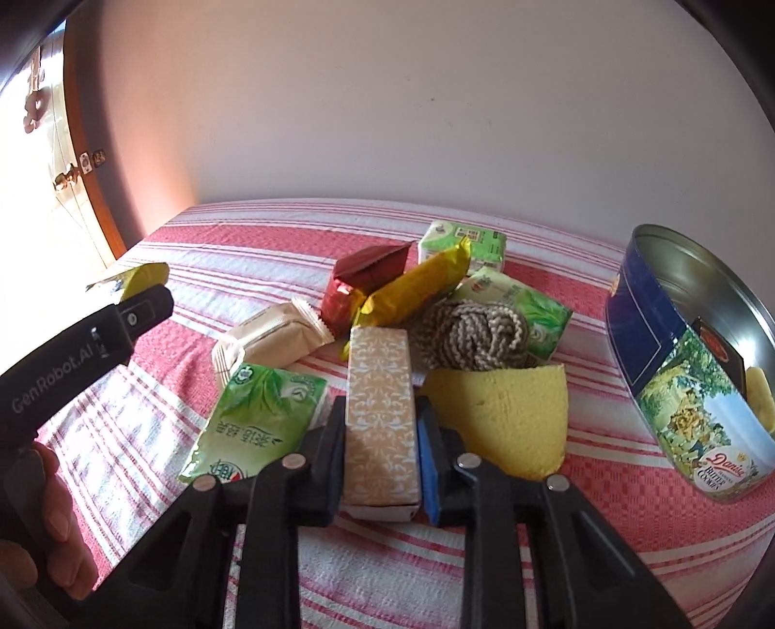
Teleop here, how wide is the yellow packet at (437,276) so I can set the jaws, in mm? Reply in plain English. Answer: A grasp on the yellow packet at (437,276) requires a jaw opening of about 19 mm.
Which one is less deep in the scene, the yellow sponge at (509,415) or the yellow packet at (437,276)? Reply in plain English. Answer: Comparing the yellow sponge at (509,415) with the yellow packet at (437,276), the nearer to the camera is the yellow sponge.
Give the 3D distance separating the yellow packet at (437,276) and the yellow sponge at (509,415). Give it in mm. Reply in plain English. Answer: Measured in 3D, the distance from the yellow packet at (437,276) to the yellow sponge at (509,415) is 79 mm.
